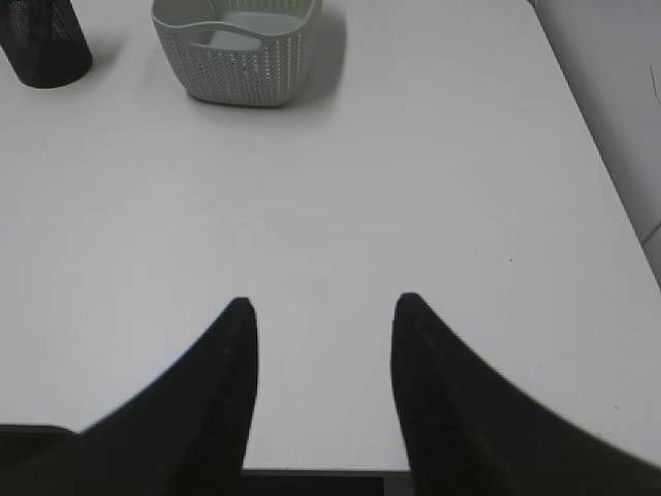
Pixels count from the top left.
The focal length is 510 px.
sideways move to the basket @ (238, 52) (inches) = 2.8 to the left
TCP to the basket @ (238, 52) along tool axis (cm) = 37.7
